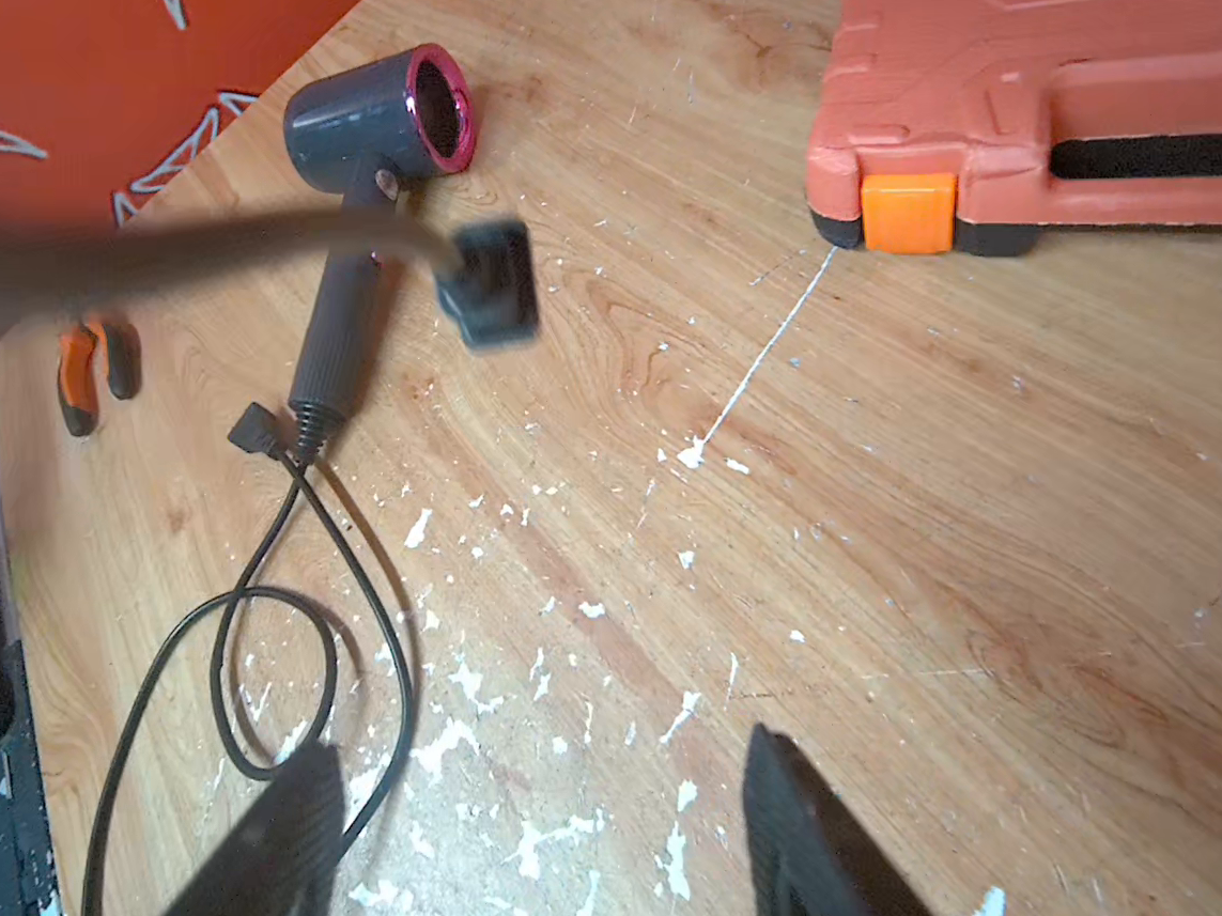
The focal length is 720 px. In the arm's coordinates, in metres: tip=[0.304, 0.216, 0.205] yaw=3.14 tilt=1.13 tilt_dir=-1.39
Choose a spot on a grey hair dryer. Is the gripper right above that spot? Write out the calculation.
Grey hair dryer: at (374, 119)
Where the gripper would land: (762, 871)
Error right in the picture ≈ -0.165 m
Error up in the picture ≈ 0.368 m
Picture right, in the arm's axes = (cos(yaw), sin(yaw)) = (cos(3.14), sin(3.14)) = (-1.000, 0.002)
Picture up, in the arm's axes = (-sin(yaw), cos(yaw)) = (-0.002, -1.000)
Move = error right * picture right + error up * picture up = -0.165 * (-1.000, 0.002) + 0.368 * (-0.002, -1.000) = (0.164, -0.368) m
New position = tip + move = (0.304, 0.216) + (0.164, -0.368) = (0.468, -0.152) m
Length of the move = sqrt(0.164^2 + (-0.368)^2) = 0.403 m
Lined up (within 0.02 m)? 0.403 >= 0.02, so no
